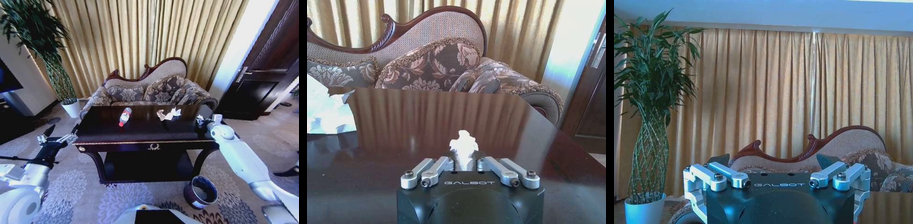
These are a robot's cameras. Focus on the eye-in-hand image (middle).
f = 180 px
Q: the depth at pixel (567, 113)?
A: Around 156.6 centimeters.
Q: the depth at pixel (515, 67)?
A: Around 225.7 centimeters.
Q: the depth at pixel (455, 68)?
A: Around 129.1 centimeters.
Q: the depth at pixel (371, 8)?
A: Around 176.3 centimeters.
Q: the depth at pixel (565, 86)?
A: Around 160.5 centimeters.
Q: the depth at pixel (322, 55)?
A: Around 132.3 centimeters.
